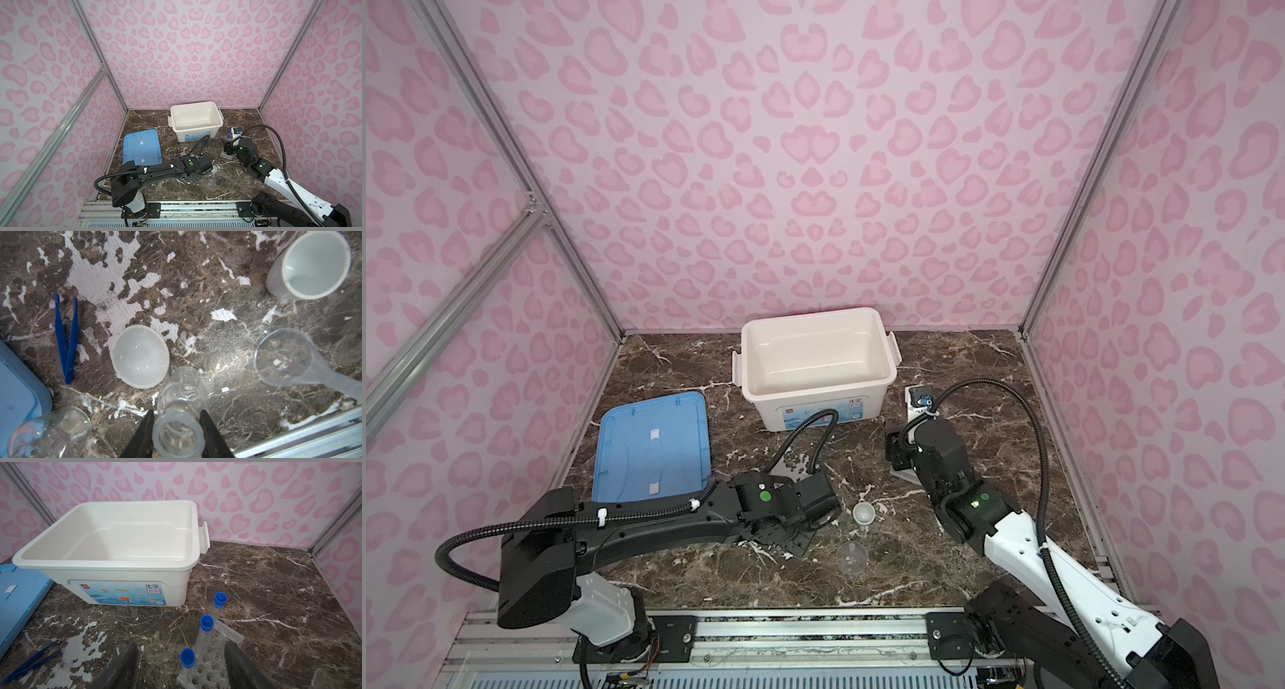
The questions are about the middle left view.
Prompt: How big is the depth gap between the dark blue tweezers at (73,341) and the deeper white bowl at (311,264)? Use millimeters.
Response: 53

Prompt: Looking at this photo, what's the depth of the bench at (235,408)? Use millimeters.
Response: 158

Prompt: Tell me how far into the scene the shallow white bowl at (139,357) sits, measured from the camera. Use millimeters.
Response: 145

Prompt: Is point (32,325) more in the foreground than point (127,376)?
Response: no

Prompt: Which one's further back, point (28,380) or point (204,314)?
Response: point (28,380)

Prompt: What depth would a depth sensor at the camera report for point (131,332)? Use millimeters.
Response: 135

